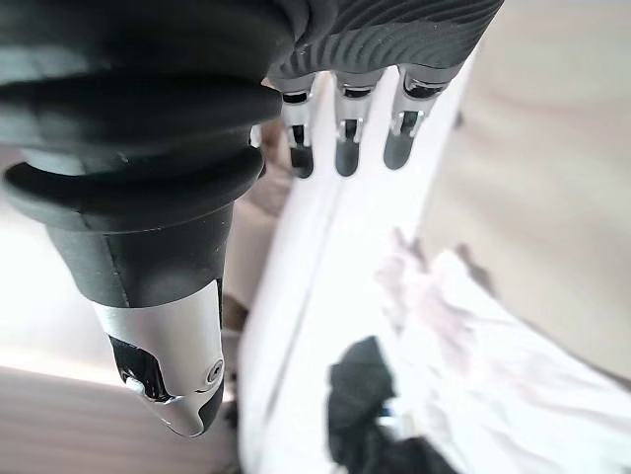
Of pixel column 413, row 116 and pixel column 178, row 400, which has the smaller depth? pixel column 178, row 400
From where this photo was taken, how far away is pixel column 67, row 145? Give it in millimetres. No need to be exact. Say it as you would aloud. forty-one millimetres
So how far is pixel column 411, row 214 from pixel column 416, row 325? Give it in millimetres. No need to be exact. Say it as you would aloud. two hundred millimetres
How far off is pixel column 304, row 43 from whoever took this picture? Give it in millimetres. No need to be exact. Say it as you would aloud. sixty millimetres
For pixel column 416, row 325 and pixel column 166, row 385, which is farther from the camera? pixel column 416, row 325
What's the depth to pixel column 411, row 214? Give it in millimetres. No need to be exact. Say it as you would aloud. five hundred forty-six millimetres
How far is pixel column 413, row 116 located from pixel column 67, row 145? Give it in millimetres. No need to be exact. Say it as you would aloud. one hundred thirty-seven millimetres
